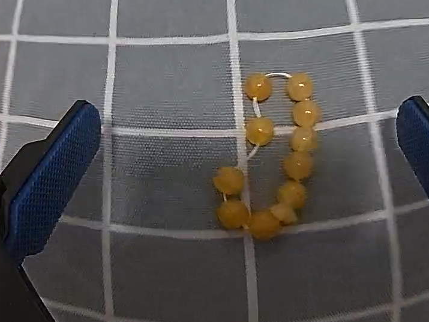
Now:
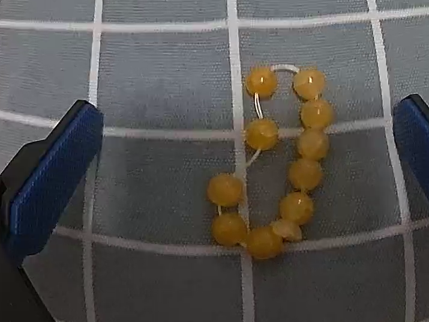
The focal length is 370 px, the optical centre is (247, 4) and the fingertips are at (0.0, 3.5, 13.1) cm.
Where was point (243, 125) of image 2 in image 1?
[244, 124]
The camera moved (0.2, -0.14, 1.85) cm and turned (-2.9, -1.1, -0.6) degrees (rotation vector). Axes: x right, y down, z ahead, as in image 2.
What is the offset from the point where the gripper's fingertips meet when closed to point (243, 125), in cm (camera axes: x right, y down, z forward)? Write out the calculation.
Match in image 1: (244, 124)
Lens distortion: small
With the camera's turn undone = (244, 124) rotated by (2.9, 1.1, 0.6) degrees = (250, 104)
Disparity in y = 104 - 125 = -21 px
Pixels from centre = 104 - 4 = 100 px
Depth = (focal length × move down - pixels from centre × move ahead) / disparity = (370 × (-0.14) - 100 × 1.85) / (-21) = (-51.8 - 185) / (-21) = -236.8 / (-21) = 11.3 cm
Right of the camera = (x - centre x) × depth / focal length = (243 - 247) × 11.3 / 370 = -0.1 cm
Down from the camera = (y - centre y) × depth / focal length = (125 - 4) × 11.3 / 370 = 3.7 cm
Offset = (right, down, depth) - fingertips = (-0.1, 3.7, 11.3) - (0.0, 3.5, 13.1) = (-0.1, 0.2, -1.8) cm
Is that point where the fingertips would close? yes
